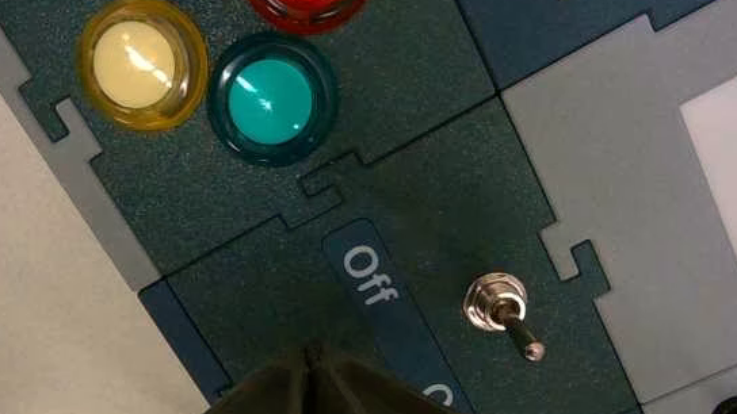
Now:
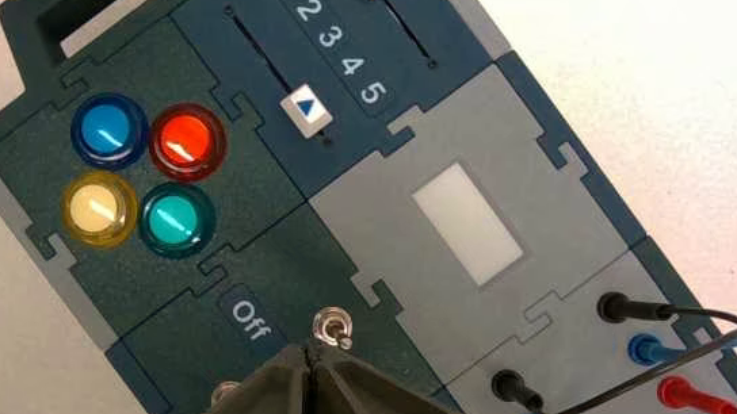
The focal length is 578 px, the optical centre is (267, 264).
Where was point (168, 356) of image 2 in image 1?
[235, 313]
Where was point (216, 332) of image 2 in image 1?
[312, 286]
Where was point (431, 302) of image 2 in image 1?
[659, 285]
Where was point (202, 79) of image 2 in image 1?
out of view
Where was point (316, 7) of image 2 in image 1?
out of view
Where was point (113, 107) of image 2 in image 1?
out of view
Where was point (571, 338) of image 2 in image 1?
out of view
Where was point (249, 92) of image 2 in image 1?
out of view
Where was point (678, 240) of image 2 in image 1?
out of view
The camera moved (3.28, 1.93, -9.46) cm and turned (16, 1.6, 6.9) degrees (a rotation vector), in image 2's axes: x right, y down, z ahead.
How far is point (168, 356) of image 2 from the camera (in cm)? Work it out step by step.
Same point in image 1: (235, 313)
Lens distortion: small
With the camera's turn undone = (235, 313) rotated by (-16, -1.6, -6.9) degrees = (233, 489)
Parallax in y = 489 − 356 = 133 px
Pixels from centre = 489 − 264 = 225 px
Depth = (focal length × move down − pixels from centre × move ahead) / parallax = (578 × 1.93 − 225 × (-9.46)) / 133 = (1115.54 − (-2128.5)) / 133 = 3244.04 / 133 = 24.4 cm
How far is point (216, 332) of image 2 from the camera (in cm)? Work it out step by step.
Same point in image 1: (312, 286)
Lens distortion: small
With the camera's turn undone = (312, 286) rotated by (-16, -1.6, -6.9) degrees = (310, 448)
Parallax in y = 448 − 332 = 116 px
Pixels from centre = 448 − 264 = 184 px
Depth = (focal length × move down − pixels from centre × move ahead) / parallax = (578 × 1.93 − 184 × (-9.46)) / 116 = (1115.54 − (-1740.64)) / 116 = 2856.18 / 116 = 24.6 cm
